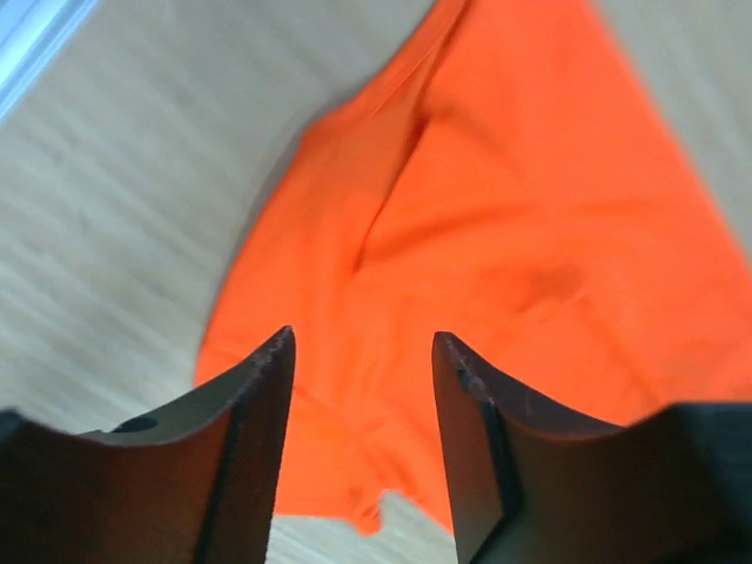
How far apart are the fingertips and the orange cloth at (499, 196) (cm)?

Something like 19.1 cm.

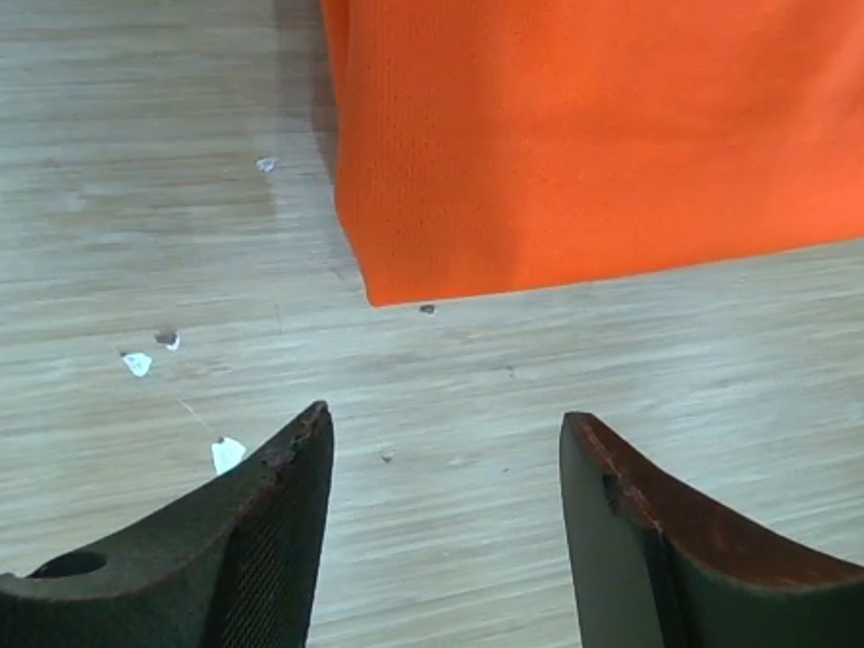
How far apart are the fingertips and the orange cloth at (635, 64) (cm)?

Something like 7.9 cm.

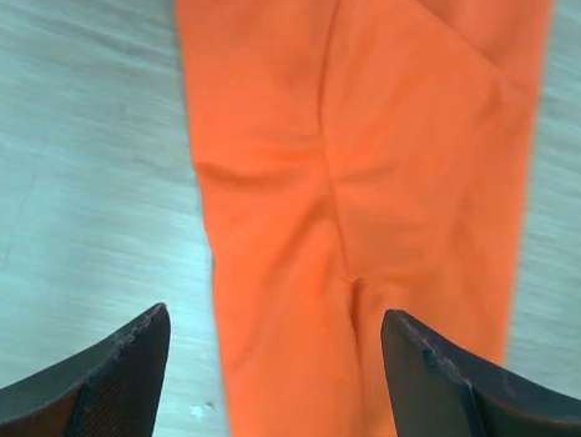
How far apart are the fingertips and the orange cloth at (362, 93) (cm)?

Something like 19.5 cm.

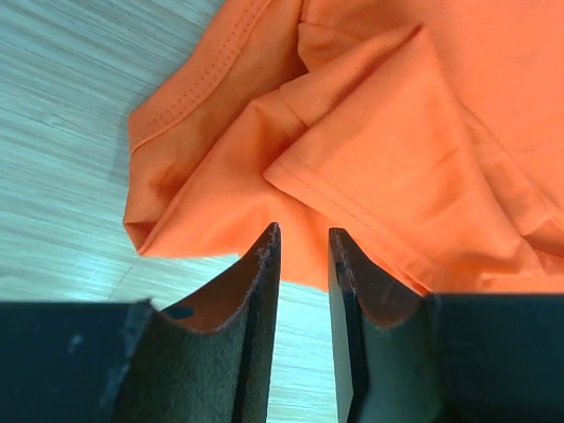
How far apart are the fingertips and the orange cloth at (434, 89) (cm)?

Something like 6.8 cm.

